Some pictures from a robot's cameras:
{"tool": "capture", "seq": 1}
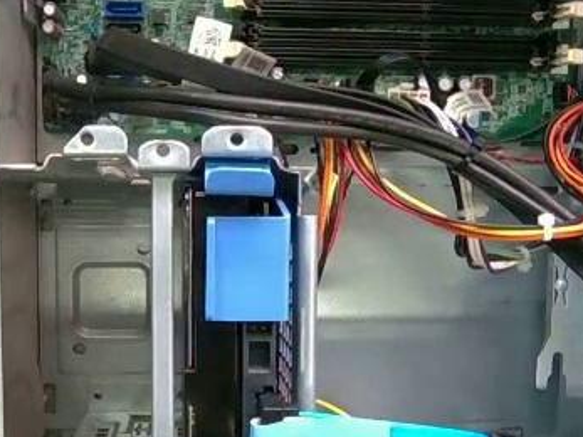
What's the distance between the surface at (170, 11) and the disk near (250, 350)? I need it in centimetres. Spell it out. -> eighteen centimetres
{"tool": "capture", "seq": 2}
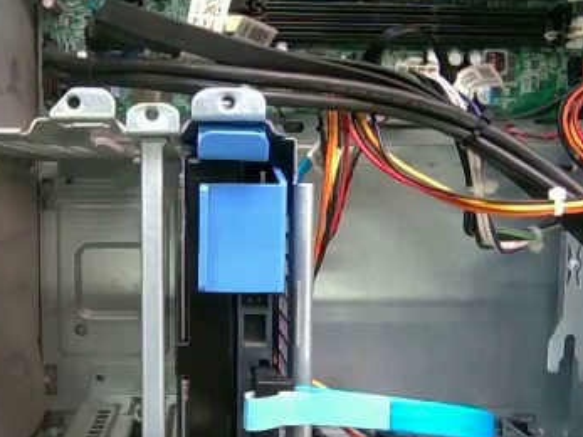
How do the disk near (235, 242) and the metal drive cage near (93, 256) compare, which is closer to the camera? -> the disk
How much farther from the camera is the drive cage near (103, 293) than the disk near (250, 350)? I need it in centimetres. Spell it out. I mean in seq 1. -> fourteen centimetres
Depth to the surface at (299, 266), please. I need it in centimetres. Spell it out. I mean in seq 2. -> seventeen centimetres
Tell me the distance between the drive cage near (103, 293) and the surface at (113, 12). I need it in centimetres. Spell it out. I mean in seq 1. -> thirteen centimetres
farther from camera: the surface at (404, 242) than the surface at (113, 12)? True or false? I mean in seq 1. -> true
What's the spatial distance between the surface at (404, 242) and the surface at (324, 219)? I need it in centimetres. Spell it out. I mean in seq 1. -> ten centimetres
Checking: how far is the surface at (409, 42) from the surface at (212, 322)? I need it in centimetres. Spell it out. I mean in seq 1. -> nineteen centimetres
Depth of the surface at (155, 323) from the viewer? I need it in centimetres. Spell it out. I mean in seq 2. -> sixteen centimetres
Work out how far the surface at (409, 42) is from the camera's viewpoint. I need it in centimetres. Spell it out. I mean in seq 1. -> thirty-one centimetres
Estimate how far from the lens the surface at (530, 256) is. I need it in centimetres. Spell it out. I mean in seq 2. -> thirty-four centimetres
